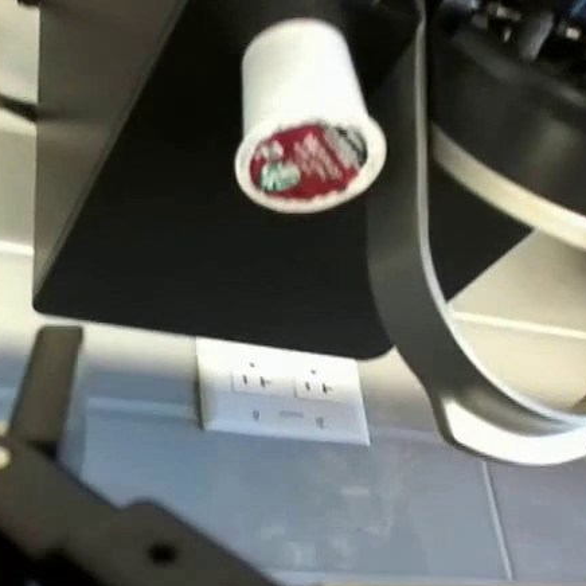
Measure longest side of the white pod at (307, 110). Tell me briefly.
Measured along its longest side, the white pod at (307, 110) is about 6 cm.

